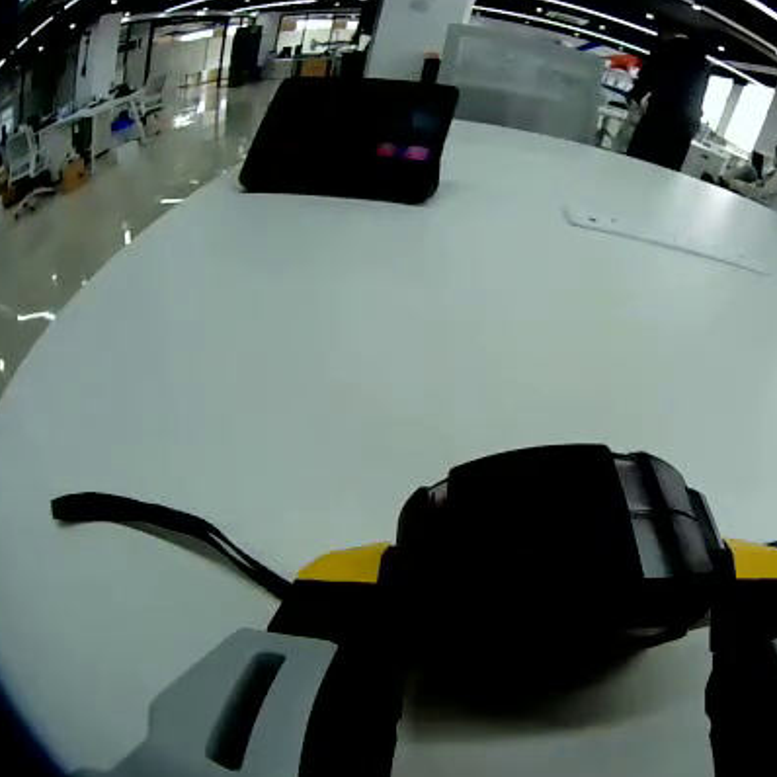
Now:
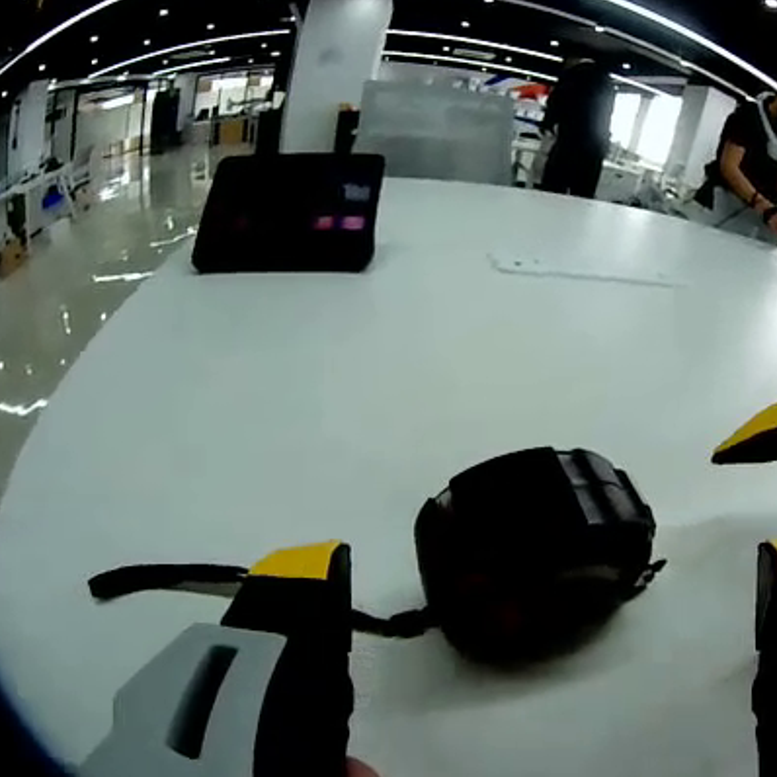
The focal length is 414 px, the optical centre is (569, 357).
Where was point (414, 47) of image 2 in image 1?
[507, 5]
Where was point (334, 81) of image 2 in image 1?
[422, 29]
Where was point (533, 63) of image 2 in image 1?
[627, 34]
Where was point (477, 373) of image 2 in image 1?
[529, 330]
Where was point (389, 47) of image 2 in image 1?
[480, 3]
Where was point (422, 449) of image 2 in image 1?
[449, 409]
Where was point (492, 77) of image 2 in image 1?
[585, 43]
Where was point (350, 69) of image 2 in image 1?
[438, 19]
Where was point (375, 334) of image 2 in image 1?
[422, 272]
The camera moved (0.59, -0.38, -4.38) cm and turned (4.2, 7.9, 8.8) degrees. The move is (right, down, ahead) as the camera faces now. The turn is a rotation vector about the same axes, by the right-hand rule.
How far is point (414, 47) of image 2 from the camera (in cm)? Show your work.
Same point in image 1: (507, 5)
Lens distortion: too large to triangulate
Depth by eye ≈ 472.7 cm
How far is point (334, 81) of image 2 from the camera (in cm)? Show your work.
Same point in image 1: (422, 29)
Lens distortion: too large to triangulate
Depth by eye ≈ 337.9 cm
